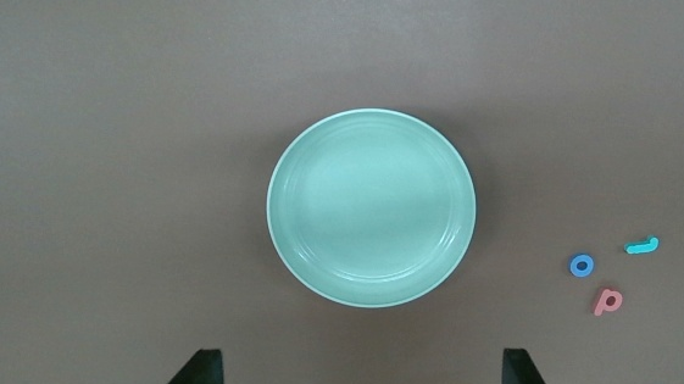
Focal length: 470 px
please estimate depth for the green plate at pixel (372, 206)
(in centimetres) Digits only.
46.9

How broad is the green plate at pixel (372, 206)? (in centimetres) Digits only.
19.6

